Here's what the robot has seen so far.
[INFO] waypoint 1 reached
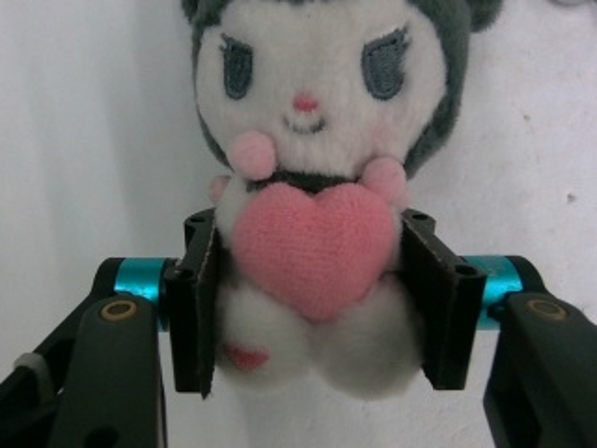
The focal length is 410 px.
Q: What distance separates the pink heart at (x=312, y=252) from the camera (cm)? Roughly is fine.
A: 7
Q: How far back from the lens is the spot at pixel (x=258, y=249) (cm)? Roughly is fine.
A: 7
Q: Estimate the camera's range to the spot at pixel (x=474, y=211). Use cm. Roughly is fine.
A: 13
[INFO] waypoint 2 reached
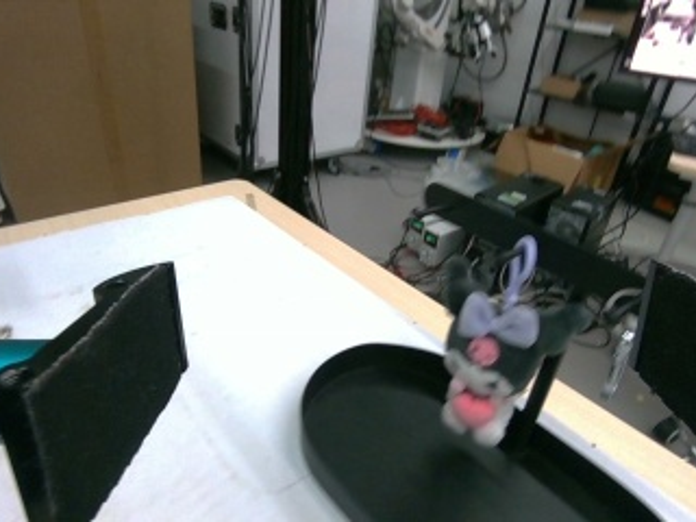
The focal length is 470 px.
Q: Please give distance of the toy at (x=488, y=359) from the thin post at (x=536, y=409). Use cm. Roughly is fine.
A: 9
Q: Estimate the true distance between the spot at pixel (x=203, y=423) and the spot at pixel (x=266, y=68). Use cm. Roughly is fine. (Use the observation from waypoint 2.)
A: 169
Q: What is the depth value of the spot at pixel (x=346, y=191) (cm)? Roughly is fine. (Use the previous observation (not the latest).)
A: 7
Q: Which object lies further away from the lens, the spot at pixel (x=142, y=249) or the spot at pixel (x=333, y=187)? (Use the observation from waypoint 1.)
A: spot at pixel (x=142, y=249)
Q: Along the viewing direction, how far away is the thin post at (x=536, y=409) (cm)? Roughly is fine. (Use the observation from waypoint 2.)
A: 35
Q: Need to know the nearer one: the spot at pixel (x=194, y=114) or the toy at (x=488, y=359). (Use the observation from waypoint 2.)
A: toy at (x=488, y=359)
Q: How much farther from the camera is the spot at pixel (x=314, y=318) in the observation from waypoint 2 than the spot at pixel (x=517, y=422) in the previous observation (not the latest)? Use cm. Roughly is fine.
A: 43
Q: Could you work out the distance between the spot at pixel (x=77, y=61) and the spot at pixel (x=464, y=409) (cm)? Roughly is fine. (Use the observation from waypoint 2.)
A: 192
